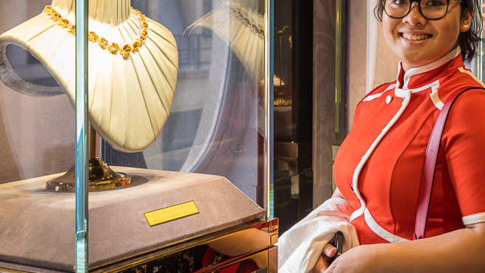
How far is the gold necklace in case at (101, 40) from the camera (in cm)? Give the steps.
Opposite edges: (44, 12), (146, 16)
Physical span ≈ 15.3 cm
Span in the image = √((146 − 44)² + (16 − 12)²) = 102 px
Focal length ≈ 770 px
Distance from the camera = focal length × physical span / span in the image = 770 × 15.3 / 102 = 115.5 cm
